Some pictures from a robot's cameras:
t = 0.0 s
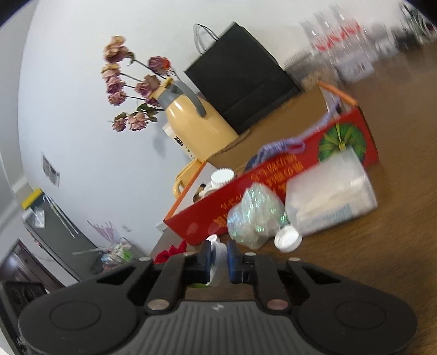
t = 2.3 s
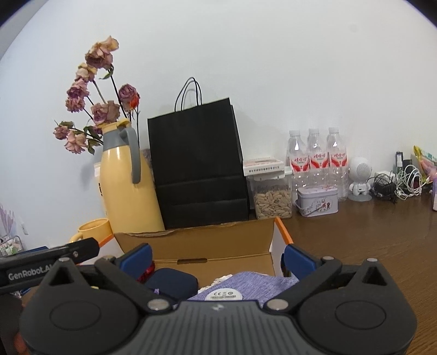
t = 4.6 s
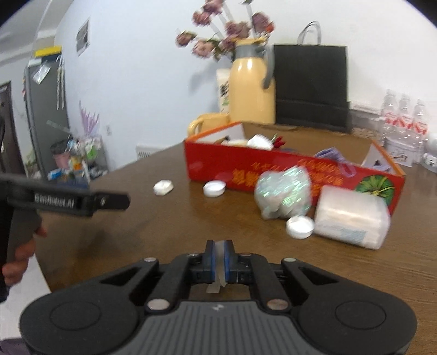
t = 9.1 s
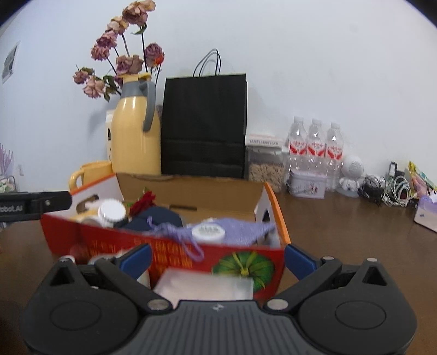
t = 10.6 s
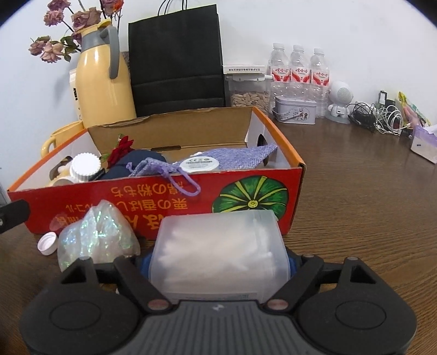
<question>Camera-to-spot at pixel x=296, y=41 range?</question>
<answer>About 44.9 cm</answer>
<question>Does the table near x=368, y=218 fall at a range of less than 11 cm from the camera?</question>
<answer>No</answer>
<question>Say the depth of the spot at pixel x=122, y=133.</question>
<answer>About 34.0 cm</answer>
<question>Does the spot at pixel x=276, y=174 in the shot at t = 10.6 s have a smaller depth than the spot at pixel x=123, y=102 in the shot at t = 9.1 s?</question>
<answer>Yes</answer>
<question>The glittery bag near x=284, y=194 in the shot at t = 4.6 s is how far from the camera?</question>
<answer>About 20.4 cm</answer>
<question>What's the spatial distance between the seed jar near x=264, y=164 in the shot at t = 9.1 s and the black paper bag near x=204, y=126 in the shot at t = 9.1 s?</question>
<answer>About 20.2 cm</answer>
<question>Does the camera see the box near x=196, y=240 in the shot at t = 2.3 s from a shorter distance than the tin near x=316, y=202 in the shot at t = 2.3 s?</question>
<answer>Yes</answer>
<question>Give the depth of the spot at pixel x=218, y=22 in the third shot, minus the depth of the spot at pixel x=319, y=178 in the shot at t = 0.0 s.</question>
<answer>46.8 cm</answer>
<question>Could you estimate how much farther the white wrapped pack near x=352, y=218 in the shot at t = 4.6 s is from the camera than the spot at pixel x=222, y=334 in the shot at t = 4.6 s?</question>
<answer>About 13.1 cm</answer>
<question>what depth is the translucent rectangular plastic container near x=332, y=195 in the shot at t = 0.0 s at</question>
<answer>About 15.4 cm</answer>
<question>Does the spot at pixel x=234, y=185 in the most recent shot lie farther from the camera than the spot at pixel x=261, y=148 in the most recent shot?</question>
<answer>No</answer>
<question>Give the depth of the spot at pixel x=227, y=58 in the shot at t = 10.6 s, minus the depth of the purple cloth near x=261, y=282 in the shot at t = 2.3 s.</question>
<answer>29.6 cm</answer>
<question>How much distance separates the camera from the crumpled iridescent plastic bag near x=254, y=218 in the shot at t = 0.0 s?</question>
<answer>About 19.7 cm</answer>
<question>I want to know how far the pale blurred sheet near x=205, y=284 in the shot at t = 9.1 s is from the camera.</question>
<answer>About 16.6 cm</answer>
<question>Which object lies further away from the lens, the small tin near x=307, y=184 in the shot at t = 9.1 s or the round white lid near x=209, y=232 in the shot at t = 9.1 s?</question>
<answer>The small tin</answer>
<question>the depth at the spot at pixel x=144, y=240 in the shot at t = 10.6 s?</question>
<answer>About 17.6 cm</answer>
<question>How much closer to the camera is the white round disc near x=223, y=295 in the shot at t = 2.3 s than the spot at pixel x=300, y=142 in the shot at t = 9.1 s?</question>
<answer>36.9 cm</answer>
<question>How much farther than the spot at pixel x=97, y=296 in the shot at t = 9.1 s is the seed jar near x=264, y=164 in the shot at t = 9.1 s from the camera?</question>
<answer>About 48.7 cm</answer>
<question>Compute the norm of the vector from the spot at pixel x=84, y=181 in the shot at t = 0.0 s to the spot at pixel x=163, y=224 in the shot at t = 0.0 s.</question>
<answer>About 80.0 cm</answer>
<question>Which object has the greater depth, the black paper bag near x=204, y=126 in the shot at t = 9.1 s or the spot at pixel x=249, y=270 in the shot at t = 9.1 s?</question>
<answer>The black paper bag near x=204, y=126 in the shot at t = 9.1 s</answer>
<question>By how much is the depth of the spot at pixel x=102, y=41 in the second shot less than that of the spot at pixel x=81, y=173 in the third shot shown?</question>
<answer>129.2 cm</answer>
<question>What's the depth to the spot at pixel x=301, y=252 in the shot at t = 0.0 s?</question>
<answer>About 17.9 cm</answer>
